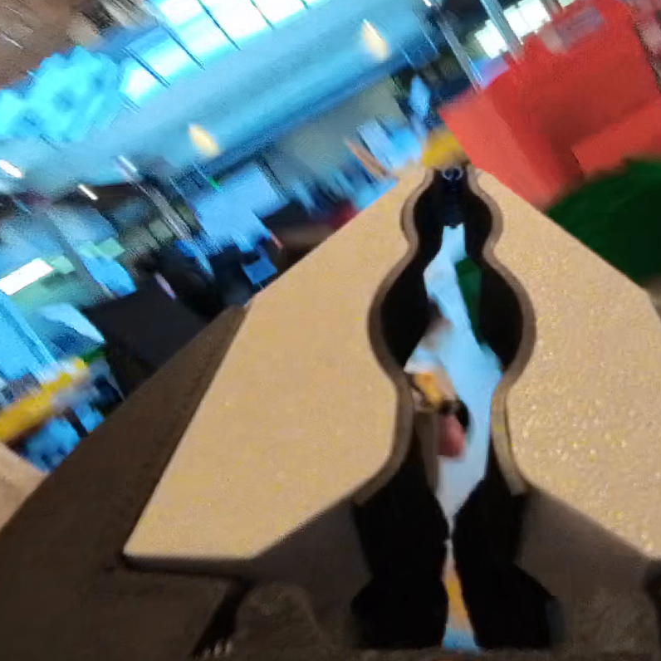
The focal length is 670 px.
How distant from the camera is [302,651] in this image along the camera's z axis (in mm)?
60

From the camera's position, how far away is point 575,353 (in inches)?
3.28

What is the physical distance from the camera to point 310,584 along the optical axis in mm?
72

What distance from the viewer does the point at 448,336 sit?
981mm

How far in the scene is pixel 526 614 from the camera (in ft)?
1.143
